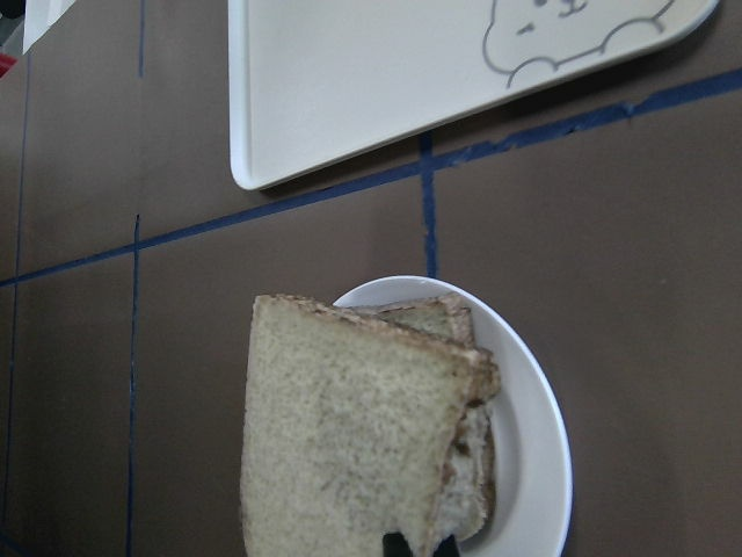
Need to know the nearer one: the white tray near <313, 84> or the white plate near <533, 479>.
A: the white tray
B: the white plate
B
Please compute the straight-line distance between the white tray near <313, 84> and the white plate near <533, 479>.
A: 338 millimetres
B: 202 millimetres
A
